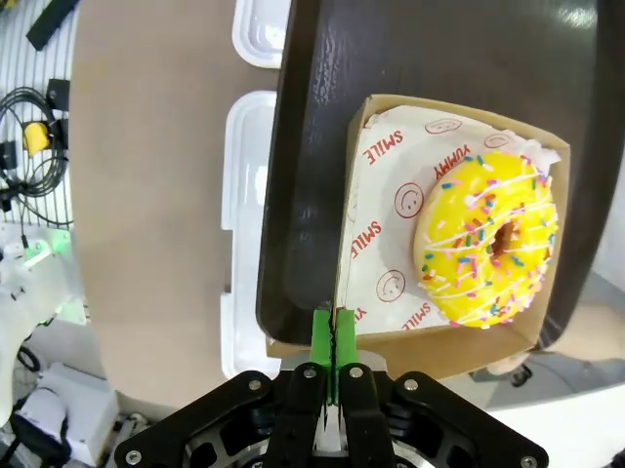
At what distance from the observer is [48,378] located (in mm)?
1346

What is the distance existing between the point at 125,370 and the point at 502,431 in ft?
2.064

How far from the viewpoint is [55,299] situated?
563mm

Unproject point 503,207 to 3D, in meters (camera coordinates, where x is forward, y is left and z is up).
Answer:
(0.137, -0.086, 0.016)

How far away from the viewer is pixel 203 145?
0.411 m

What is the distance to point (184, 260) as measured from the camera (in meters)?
0.468

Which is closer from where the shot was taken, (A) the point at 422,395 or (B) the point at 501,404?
(A) the point at 422,395

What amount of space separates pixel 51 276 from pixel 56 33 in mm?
456

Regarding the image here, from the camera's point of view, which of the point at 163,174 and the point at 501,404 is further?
the point at 501,404

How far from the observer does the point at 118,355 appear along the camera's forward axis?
53.9 centimetres

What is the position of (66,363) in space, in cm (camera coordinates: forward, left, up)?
(148.5, 122.2, -61.5)

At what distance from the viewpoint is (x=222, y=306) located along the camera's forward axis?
18.93 inches

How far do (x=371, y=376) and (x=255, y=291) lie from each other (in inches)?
15.54

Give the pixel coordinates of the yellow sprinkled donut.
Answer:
(488, 238)

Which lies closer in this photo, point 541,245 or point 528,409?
point 541,245

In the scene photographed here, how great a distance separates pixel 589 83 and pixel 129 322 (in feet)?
2.141

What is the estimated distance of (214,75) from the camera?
38.0cm

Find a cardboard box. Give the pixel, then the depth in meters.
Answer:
[391,195], 0.160 meters

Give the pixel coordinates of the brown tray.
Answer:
(312, 147)

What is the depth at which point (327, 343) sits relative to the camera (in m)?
0.121
